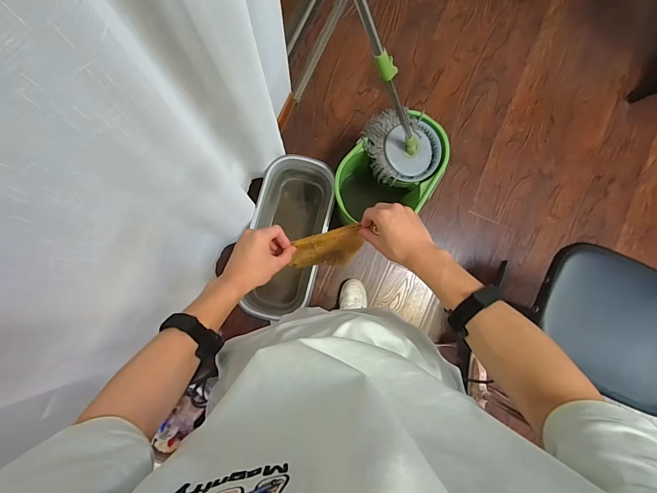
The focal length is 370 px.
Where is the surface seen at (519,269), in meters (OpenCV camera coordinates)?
(0.730, 0.089, 1.399)

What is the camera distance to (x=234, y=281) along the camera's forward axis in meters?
0.495

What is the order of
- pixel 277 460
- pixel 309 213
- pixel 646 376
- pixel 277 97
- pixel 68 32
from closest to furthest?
pixel 277 460, pixel 68 32, pixel 646 376, pixel 277 97, pixel 309 213

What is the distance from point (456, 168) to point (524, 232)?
1.195 feet

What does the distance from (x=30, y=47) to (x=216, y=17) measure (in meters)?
0.349

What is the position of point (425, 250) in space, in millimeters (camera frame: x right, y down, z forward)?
(131, 5, 492)

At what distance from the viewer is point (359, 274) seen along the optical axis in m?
1.389

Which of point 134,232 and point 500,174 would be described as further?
point 500,174

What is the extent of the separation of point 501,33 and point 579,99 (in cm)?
40.7

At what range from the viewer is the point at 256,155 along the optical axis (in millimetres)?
1059

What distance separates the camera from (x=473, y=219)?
1410 mm

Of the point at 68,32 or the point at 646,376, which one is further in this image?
the point at 646,376

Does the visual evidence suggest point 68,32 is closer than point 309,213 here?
Yes

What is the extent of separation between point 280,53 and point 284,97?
0.225 metres

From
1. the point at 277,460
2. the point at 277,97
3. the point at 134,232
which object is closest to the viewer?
the point at 277,460

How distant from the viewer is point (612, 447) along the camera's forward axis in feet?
0.888

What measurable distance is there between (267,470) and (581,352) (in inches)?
40.12

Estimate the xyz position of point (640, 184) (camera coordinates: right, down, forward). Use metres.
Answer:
(1.221, -0.242, 1.430)

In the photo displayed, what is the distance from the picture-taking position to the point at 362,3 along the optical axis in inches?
24.81

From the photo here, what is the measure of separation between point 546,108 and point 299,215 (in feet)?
3.526

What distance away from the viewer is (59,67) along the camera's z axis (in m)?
0.321

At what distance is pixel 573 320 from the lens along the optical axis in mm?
963

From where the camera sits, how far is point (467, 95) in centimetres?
144.7
